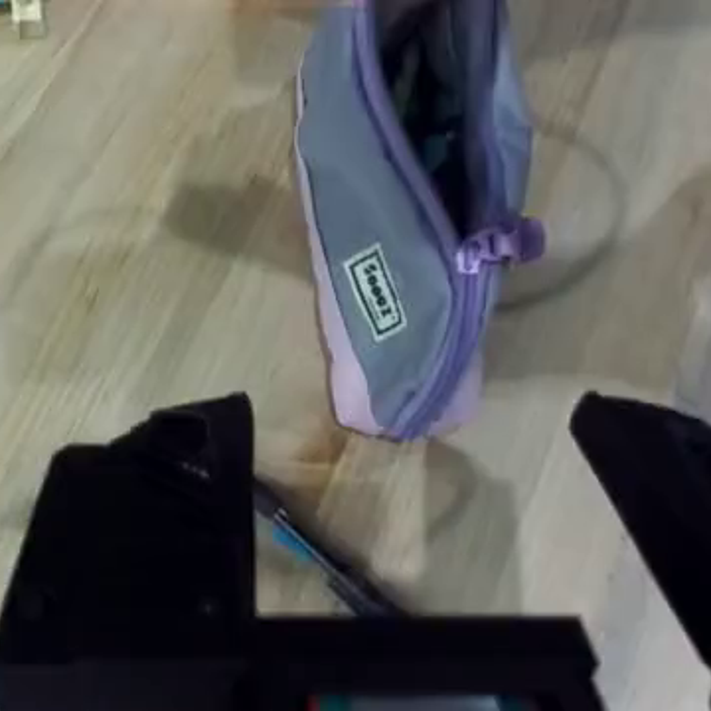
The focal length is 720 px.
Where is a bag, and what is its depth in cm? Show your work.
Location: (395, 307)
Edge pixels: (309, 229), (523, 202)
Size in the image = sqrt((523 - 309)**2 + (229 - 202)**2) = 216 px
True size ~ 9.6 cm
Depth = focal length * true size / size in the image = 720 * 9.6 / 216 = 32.0 cm
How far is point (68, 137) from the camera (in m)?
0.390
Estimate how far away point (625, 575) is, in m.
0.341
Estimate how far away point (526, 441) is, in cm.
35.6
